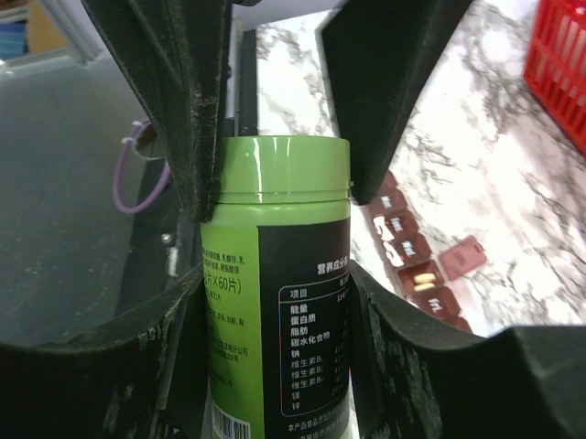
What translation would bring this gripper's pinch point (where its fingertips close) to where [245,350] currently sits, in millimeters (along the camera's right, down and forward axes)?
(-8, 17, -47)

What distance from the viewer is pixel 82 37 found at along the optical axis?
661 mm

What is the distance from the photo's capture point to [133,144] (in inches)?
20.60

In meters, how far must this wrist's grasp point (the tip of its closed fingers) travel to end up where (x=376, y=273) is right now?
0.226

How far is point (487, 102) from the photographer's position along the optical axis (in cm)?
45.0

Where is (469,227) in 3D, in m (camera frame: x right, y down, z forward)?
(0.177, 0.006, 0.364)

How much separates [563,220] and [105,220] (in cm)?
51.6

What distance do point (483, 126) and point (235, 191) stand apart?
427mm

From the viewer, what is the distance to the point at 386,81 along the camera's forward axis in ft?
0.391

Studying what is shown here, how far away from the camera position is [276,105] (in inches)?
20.45

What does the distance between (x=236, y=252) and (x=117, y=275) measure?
14.30 inches

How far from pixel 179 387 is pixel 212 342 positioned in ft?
0.061

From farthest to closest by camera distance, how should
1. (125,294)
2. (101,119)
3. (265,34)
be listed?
1. (265,34)
2. (101,119)
3. (125,294)

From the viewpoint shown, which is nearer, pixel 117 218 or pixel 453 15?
pixel 453 15

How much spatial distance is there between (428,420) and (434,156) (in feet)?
1.312

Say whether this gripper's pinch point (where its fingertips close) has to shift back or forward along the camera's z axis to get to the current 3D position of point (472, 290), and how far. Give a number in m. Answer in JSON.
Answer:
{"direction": "forward", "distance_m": 0.180}

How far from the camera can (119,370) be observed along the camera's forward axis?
63 millimetres

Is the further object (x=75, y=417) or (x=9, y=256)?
(x=9, y=256)

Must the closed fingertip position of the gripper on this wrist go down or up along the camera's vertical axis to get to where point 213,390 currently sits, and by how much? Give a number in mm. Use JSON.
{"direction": "down", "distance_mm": 34}

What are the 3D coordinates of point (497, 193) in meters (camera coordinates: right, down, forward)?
(0.215, -0.030, 0.379)

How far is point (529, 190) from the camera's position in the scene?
374 mm

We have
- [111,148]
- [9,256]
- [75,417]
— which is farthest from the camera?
[111,148]

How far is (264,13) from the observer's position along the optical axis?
26.12 inches

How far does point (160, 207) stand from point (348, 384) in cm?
38.7

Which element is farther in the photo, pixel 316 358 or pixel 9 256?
pixel 9 256

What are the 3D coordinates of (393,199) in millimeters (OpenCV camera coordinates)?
(101, -22, 370)

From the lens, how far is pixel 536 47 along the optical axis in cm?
40.2
